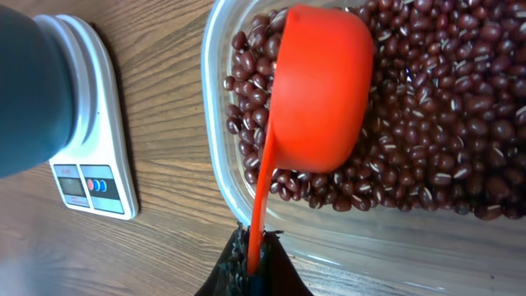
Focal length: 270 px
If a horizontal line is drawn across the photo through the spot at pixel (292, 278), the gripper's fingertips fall above it.
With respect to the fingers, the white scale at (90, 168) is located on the left.
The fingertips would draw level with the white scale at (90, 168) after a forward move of 0.179 meters.
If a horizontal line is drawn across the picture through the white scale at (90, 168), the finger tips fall below it.
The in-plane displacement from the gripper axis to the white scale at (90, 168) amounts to 0.186 meters to the left and 0.070 meters down.
